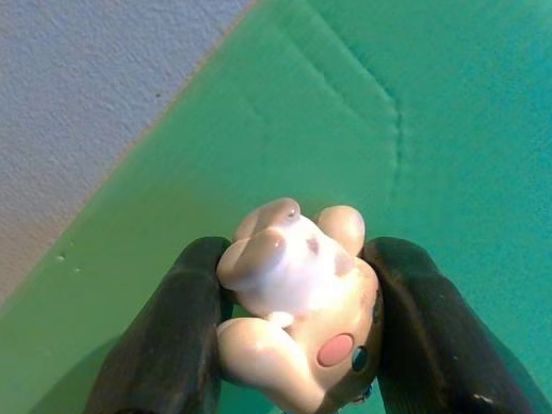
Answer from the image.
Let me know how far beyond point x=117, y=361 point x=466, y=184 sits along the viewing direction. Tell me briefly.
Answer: It's 3.7 centimeters farther away.
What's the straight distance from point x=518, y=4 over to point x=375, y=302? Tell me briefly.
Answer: Just about 6.5 centimeters.
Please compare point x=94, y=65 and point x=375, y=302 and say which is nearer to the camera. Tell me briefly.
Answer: Point x=375, y=302 is closest.
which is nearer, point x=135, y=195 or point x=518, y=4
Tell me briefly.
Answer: point x=518, y=4
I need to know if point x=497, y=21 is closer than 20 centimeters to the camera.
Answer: Yep.
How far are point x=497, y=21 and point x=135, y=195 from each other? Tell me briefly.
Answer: About 8.9 centimeters.
